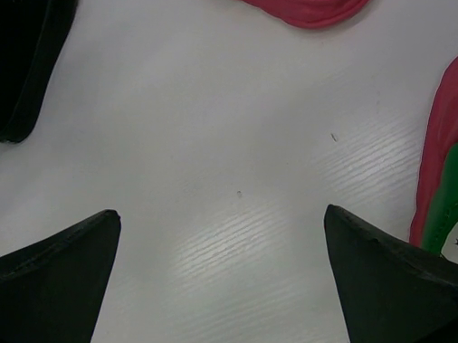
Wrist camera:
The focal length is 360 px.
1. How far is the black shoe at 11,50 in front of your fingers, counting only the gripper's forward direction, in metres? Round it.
0.24 m
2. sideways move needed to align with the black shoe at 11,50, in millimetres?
left: 220 mm
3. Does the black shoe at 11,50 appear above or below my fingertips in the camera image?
above
